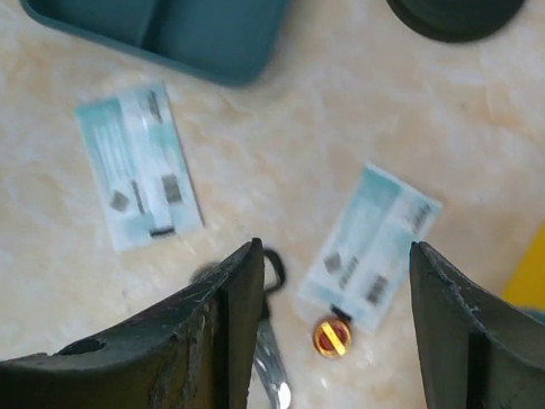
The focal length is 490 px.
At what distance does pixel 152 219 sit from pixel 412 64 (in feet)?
0.673

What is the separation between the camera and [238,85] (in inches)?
12.31

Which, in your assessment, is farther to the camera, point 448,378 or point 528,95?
point 528,95

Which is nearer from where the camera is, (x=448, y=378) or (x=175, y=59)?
(x=448, y=378)

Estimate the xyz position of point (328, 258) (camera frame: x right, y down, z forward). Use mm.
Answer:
(38, 36, 329)

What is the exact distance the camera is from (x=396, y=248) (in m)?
0.325

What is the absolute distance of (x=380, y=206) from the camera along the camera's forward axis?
1.068 ft

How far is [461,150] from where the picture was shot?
0.322 metres

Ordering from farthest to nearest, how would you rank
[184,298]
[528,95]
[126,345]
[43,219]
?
[43,219], [528,95], [184,298], [126,345]

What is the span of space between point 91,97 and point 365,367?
10.17 inches

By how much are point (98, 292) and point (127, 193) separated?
0.223 feet

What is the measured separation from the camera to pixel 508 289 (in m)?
0.312

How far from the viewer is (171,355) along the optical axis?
0.241 feet

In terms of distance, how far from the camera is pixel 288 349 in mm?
332

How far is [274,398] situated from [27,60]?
0.915 feet

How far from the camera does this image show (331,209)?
330 millimetres

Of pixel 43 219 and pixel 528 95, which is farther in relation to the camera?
pixel 43 219

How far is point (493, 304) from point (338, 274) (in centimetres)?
23.9

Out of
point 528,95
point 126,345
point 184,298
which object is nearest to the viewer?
point 126,345

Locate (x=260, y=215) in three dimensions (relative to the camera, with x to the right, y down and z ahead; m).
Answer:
(-0.007, 0.007, 0.334)

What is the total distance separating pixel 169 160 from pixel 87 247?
0.078m

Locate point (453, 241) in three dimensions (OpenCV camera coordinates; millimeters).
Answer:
(124, 26, 322)

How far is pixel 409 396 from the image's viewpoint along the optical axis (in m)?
0.325
